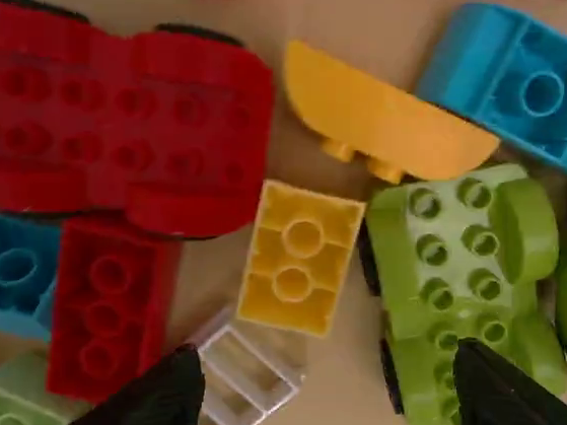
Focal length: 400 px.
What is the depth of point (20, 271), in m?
0.138
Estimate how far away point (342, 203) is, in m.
0.124
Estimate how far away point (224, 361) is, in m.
0.156
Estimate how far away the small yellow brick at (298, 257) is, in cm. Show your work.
Actual size ≈ 4.7 cm
Endpoints: (281, 328), (315, 193)
Apparent size = sqrt((315 - 281)^2 + (328 - 193)^2) = 139 px
Depth = focal length * actual size / apparent size = 400 * 4.7 / 139 = 13.5 cm
